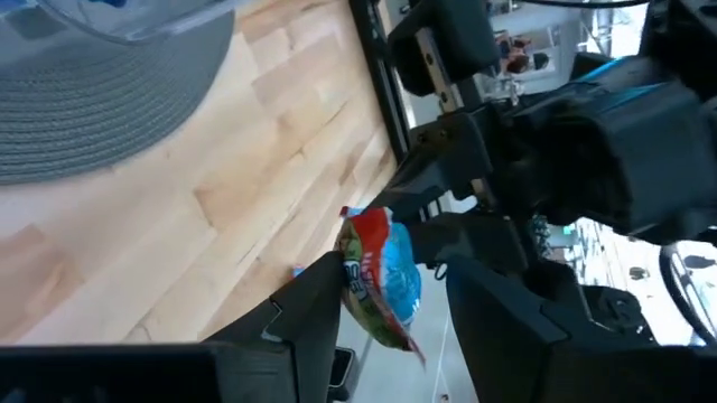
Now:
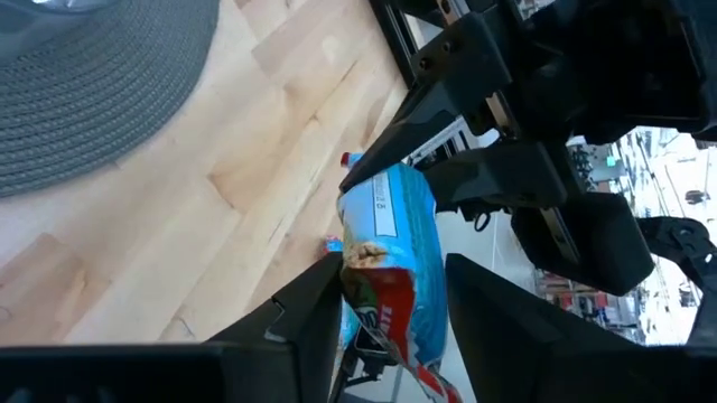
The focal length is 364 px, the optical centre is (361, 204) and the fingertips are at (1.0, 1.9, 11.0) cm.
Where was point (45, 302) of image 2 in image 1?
[18, 292]
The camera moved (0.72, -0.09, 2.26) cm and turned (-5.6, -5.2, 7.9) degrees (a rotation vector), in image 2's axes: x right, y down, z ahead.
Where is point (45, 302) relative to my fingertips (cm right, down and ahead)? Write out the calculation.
Same point in image 1: (18, 292)
Lens distortion: small
Corrected for the turn = (18, 292) rotated by (5.6, 5.2, -7.9) degrees = (93, 290)
Disparity in x = 93 - 45 = 48 px
Pixels from centre = 93 - 361 = -268 px
Depth = (focal length × move right - pixels from centre × move ahead) / disparity = (364 × 0.72 - (-268) × 2.26) / 48 = (262.08 - (-605.68)) / 48 = 867.76 / 48 = 18.1 cm
Right of the camera ≈ -16.0 cm
Down from the camera ≈ 4.9 cm
Offset = (right, down, depth) - fingertips = (-16.0, 4.9, 18.1) - (1.0, 1.9, 11.0) = (-17.0, 3.0, 7.1) cm
Would the fingertips close on that exact spot? no
